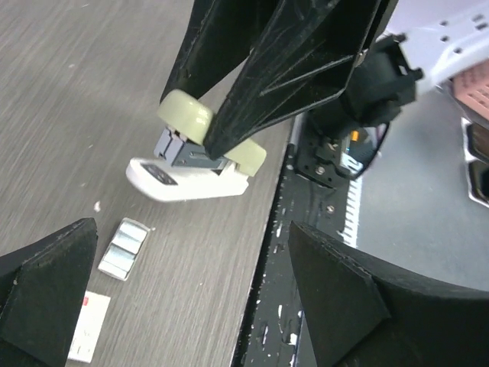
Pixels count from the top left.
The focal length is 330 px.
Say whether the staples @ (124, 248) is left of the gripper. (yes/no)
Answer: yes
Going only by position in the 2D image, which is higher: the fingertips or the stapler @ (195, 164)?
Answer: the stapler @ (195, 164)
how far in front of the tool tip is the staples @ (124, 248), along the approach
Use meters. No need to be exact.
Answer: approximately 0.08 meters
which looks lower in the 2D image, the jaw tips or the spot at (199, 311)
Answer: the spot at (199, 311)
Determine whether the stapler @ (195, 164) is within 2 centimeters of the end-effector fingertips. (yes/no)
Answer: no
